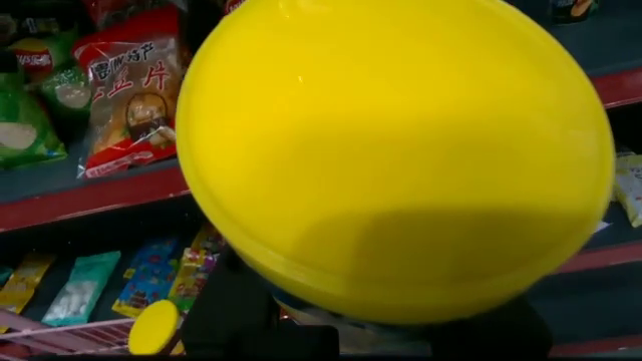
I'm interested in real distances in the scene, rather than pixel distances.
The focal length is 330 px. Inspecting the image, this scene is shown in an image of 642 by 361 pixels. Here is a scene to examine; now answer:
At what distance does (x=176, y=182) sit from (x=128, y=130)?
0.352ft

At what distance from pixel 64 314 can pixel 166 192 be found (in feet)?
1.967

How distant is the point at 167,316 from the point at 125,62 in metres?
0.389

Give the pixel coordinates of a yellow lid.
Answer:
(395, 150)

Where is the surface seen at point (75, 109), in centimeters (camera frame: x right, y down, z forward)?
(-45.9, -13.7, 60.3)

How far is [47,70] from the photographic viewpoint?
22.86 inches

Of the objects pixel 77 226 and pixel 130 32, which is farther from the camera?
pixel 77 226

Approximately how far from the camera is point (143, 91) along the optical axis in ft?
1.562

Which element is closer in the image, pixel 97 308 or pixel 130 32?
pixel 130 32

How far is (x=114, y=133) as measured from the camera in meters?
0.472

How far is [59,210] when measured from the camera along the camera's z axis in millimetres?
479

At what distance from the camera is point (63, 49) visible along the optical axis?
580 millimetres

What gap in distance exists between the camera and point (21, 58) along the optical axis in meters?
0.574

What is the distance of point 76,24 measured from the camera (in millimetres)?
593

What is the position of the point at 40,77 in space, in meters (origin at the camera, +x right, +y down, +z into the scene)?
(-0.505, -0.190, 0.581)

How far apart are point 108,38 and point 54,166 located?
0.768 feet

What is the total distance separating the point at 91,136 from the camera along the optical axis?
1.635 feet
